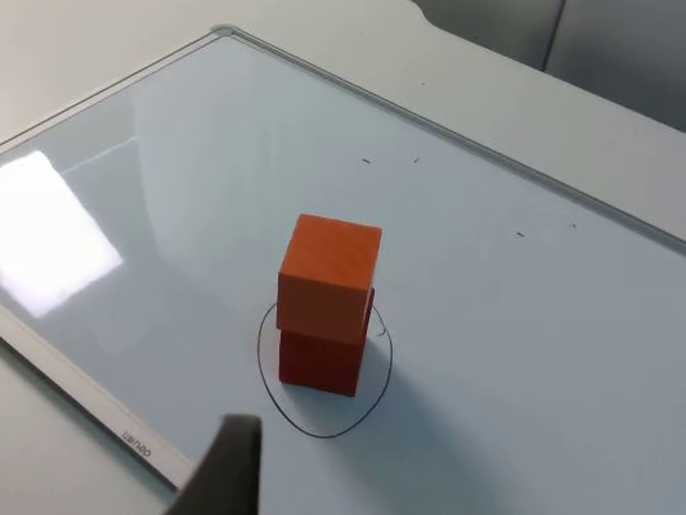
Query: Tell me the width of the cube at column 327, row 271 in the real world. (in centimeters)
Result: 4.8
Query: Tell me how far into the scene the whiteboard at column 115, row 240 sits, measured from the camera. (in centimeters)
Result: 57.6
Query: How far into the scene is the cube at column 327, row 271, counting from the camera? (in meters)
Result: 0.419
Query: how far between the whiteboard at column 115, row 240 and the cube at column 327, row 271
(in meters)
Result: 0.215
